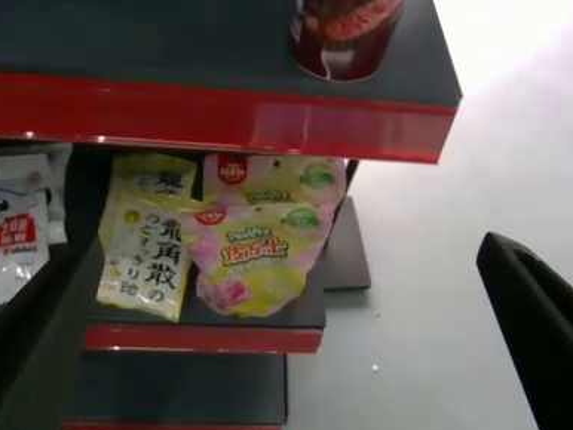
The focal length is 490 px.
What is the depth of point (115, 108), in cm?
31.4
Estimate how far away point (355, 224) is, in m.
1.360
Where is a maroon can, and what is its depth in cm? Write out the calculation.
Position in the image: (343, 28)
Edges: (291, 40), (389, 40)
Apparent size = 389 - 291 = 98 px
Actual size ≈ 6.0 cm
Distance from the camera = focal length · actual size / apparent size = 490 · 6.0 / 98 = 30.0 cm
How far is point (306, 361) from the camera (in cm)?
119.9
